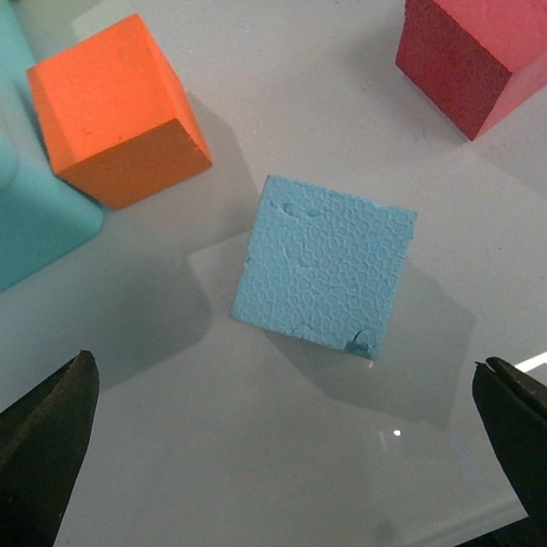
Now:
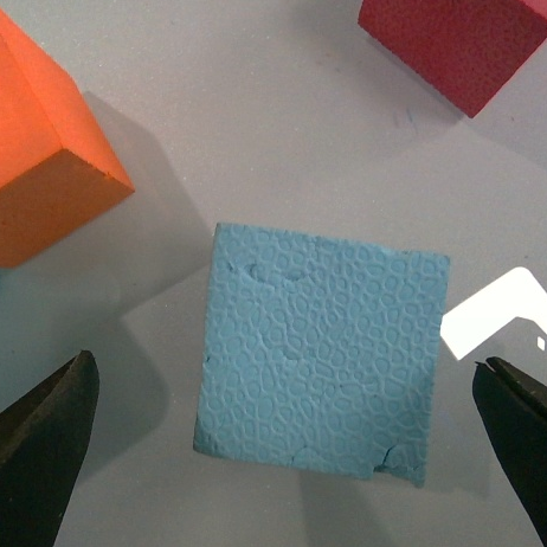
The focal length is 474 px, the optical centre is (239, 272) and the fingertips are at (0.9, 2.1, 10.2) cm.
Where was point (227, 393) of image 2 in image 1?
[257, 283]
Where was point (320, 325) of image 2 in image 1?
[325, 246]
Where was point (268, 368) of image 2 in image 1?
[286, 270]
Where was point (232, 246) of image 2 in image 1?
[275, 191]
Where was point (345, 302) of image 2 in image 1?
[343, 234]
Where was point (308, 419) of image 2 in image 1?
[307, 306]
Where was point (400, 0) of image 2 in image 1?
[422, 49]
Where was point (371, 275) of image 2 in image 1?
[363, 218]
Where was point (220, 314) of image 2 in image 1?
[261, 232]
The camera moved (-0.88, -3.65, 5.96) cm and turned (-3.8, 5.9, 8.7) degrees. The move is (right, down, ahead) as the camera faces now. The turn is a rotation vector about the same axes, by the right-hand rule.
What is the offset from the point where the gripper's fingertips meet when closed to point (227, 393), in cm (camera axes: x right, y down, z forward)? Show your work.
In image 1: (257, 283)
Lens distortion: small
With the camera's turn undone = (257, 283) rotated by (3.8, -5.9, -8.7) degrees = (207, 252)
Shift in y = 252 − 393 = -141 px
Pixels from centre = 252 − 272 = -20 px
Depth = (focal length × move down − pixels from centre × move ahead) / shift = (474 × (-3.65) − (-20) × 5.96) / (-141) = (-1730.1 − (-119.2)) / (-141) = -1610.9 / (-141) = 11.4 cm
Right of the camera = (x − centre x) × depth / focal length = (227 − 239) × 11.4 / 474 = -0.3 cm
Down from the camera = (y − centre y) × depth / focal length = (393 − 272) × 11.4 / 474 = 2.9 cm
Offset = (right, down, depth) − fingertips = (-0.3, 2.9, 11.4) − (0.9, 2.1, 10.2) = (-1.2, 0.8, 1.2) cm
Would closing now pinch that exact spot? maybe
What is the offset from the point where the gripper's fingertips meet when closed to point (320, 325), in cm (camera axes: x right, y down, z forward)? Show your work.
In image 1: (325, 246)
Lens distortion: small
With the camera's turn undone = (325, 246) rotated by (3.8, -5.9, -8.7) degrees = (269, 206)
Shift in y = 206 − 325 = -119 px
Pixels from centre = 206 − 272 = -66 px
Depth = (focal length × move down − pixels from centre × move ahead) / shift = (474 × (-3.65) − (-66) × 5.96) / (-119) = (-1730.1 − (-393.36)) / (-119) = -1336.74 / (-119) = 11.2 cm
Right of the camera = (x − centre x) × depth / focal length = (320 − 239) × 11.2 / 474 = 1.9 cm
Down from the camera = (y − centre y) × depth / focal length = (325 − 272) × 11.2 / 474 = 1.3 cm
Offset = (right, down, depth) − fingertips = (1.9, 1.3, 11.2) − (0.9, 2.1, 10.2) = (1.0, -0.8, 1.0) cm
Would closing now pinch that exact spot? maybe
